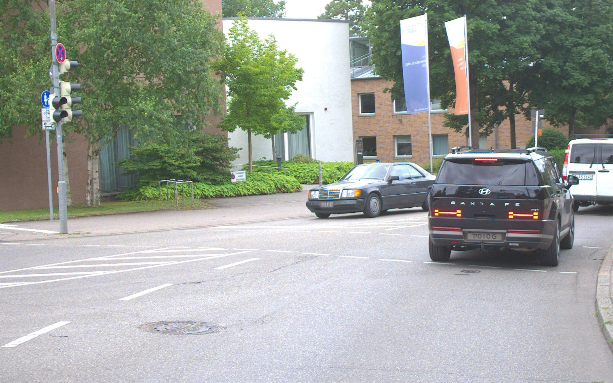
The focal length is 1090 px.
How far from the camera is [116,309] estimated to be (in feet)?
38.0

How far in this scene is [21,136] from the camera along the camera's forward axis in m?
30.8

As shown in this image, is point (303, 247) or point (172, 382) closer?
point (172, 382)

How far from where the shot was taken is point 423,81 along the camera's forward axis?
47.3 meters

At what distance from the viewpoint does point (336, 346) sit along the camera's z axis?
9.51 meters

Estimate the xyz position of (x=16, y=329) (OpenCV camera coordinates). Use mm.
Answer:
(-2679, 1318, 10192)

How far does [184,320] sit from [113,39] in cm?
1853

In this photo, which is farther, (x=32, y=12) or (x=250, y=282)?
(x=32, y=12)

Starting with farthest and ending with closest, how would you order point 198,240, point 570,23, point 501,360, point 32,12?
point 570,23
point 32,12
point 198,240
point 501,360

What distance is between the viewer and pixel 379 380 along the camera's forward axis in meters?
8.03

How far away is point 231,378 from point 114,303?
4366 mm

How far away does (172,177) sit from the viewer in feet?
116

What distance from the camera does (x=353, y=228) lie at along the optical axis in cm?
2362

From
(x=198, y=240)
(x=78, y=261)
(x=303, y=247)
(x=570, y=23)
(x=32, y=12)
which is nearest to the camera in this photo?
(x=78, y=261)

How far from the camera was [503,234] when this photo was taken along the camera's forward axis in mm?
14835

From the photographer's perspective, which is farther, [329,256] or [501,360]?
[329,256]

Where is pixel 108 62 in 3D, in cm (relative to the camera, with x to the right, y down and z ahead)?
(-517, -328, 2879)

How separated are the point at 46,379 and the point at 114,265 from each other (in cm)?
817

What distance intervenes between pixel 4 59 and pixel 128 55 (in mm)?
3237

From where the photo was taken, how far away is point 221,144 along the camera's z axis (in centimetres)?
3673

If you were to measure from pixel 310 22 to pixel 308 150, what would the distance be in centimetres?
583

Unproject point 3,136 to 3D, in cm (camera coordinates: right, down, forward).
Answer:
(-818, -137, 2975)

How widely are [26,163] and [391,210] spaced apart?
1254cm
